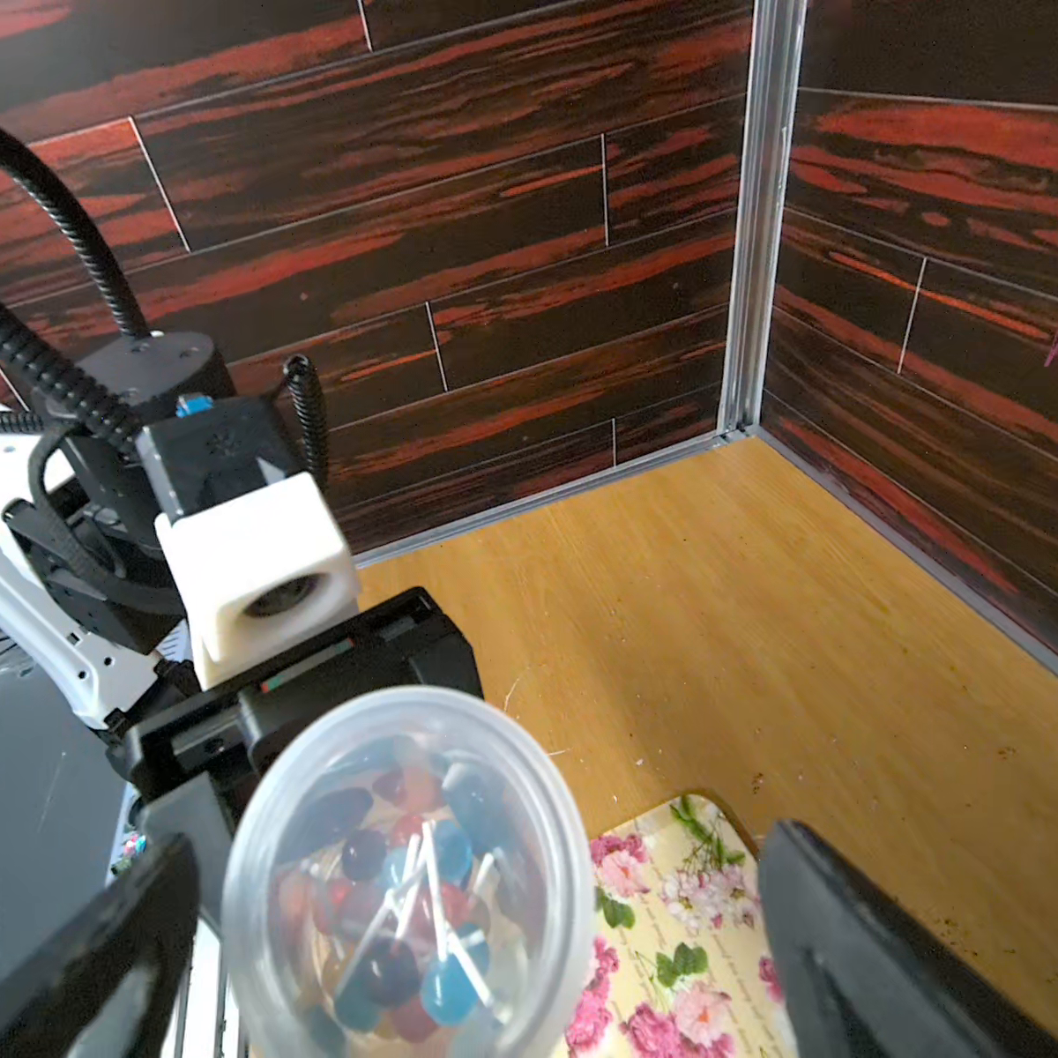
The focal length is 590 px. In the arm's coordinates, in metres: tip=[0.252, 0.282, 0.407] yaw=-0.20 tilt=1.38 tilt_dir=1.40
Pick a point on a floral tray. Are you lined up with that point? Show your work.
Floral tray: at (682, 994)
Where the gripper would land if lowered vertically: below the picture
Error right in the picture ~ 0.080 m
Error up in the picture ~ 0.091 m
Picture right, in the arm's axes = (cos(yaw), sin(yaw)) = (cos(-0.20), sin(-0.20)) = (0.980, -0.199)
Picture up, in the arm's axes = (-sin(yaw), cos(yaw)) = (0.199, 0.980)
Move = error right * picture right + error up * picture up = 0.080 * (0.980, -0.199) + 0.091 * (0.199, 0.980) = (0.097, 0.073) m
New position = tip + move = (0.252, 0.282) + (0.097, 0.073) = (0.349, 0.355) m
Length of the move = sqrt(0.097**2 + 0.073**2) = 0.121 m
Lined up (within 0.02 m)? 0.121 >= 0.02, so no
